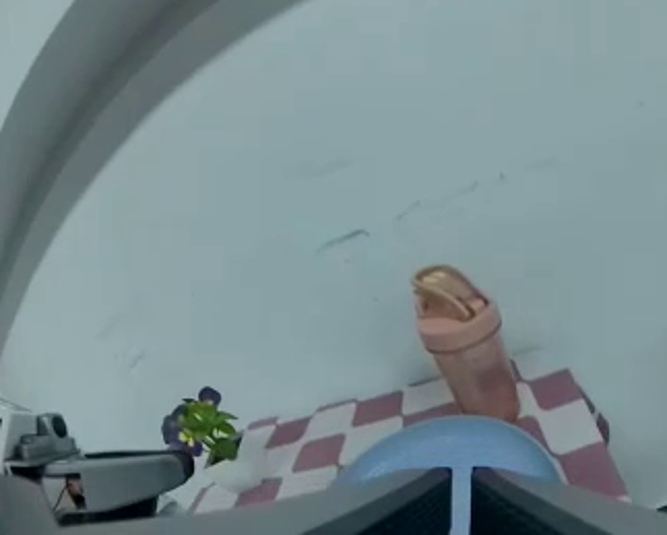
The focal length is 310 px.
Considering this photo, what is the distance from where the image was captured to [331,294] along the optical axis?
48.1 cm

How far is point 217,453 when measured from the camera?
401 millimetres

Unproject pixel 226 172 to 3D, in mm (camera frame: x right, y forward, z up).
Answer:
(-165, 495, 141)

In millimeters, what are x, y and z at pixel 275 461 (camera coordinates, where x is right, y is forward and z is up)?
(-107, 447, -288)

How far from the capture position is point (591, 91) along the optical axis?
0.277 metres

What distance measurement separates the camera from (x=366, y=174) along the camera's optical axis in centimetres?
41.8

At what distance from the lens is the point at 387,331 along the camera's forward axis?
461 millimetres

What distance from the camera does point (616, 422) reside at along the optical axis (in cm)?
34.0

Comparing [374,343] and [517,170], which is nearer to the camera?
[517,170]

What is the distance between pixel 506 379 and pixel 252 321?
0.421m

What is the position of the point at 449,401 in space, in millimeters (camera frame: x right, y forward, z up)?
(143, 365, -178)

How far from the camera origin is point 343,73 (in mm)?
396

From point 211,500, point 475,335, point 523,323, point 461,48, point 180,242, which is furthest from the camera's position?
point 180,242

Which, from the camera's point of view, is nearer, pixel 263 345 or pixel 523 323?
pixel 523 323

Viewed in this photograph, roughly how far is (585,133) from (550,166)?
0.215ft

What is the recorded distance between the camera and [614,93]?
0.866 feet

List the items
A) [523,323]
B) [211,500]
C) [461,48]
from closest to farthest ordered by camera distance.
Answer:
[461,48] < [523,323] < [211,500]

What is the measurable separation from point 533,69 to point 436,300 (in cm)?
31.7

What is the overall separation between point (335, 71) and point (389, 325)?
1.179 ft

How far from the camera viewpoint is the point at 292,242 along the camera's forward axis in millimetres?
485

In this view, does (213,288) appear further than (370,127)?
Yes

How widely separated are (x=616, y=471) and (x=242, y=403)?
0.632 m

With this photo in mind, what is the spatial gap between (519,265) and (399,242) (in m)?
0.168
